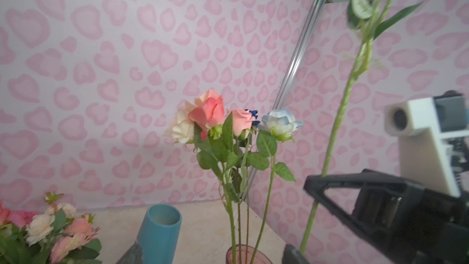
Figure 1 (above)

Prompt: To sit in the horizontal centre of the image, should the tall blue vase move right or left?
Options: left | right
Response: right

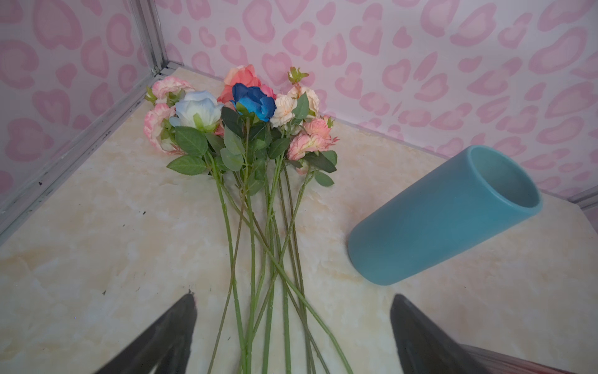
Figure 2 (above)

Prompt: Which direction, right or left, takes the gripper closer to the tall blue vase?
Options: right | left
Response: right

